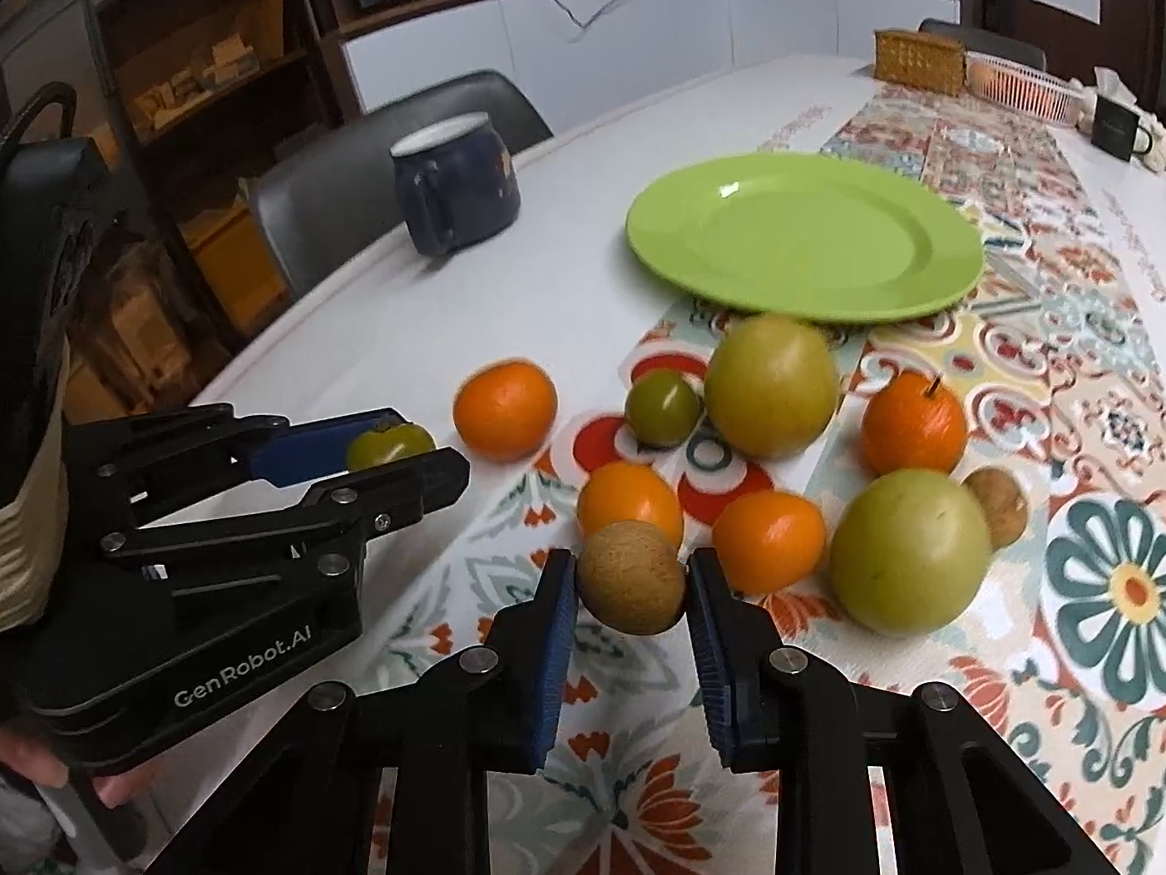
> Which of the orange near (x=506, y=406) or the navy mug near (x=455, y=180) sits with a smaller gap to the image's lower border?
The orange.
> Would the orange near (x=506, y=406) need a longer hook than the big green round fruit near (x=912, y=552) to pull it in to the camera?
Yes.
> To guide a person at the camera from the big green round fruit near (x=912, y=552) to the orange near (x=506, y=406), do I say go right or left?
Left.
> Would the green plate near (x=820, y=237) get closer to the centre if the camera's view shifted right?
Yes.
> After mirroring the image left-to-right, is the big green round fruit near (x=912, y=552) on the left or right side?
Left.
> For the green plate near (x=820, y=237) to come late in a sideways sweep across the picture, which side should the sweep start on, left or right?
Left.
